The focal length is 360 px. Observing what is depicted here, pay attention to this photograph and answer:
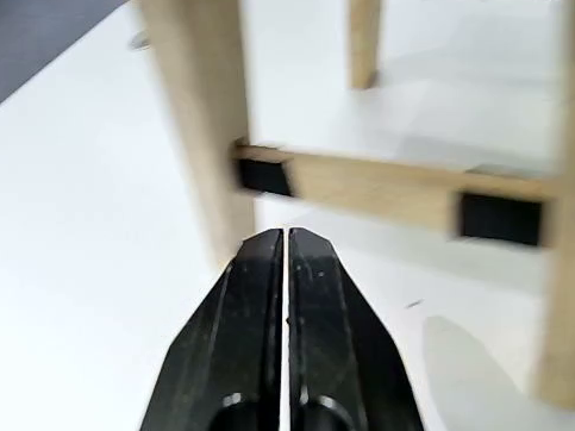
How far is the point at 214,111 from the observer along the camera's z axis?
136 mm

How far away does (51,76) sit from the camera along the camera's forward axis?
50.4 centimetres

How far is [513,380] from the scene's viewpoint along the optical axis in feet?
0.593

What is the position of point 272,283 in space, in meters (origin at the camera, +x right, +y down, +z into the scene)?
(-0.003, 0.014, 0.071)

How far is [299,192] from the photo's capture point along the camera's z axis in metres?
0.157

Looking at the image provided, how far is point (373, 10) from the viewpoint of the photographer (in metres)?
0.275

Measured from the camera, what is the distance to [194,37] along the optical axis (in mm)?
116

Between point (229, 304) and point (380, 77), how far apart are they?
0.325m

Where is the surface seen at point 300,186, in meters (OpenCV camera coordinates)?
(0.006, -0.013, 0.155)

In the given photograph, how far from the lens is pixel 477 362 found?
19.0cm

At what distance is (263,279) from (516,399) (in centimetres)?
17.5

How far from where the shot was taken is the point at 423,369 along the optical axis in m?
0.196

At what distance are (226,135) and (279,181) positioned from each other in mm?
29

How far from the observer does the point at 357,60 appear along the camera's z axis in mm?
310

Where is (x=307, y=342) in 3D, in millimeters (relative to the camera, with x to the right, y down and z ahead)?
(3, 22, 61)
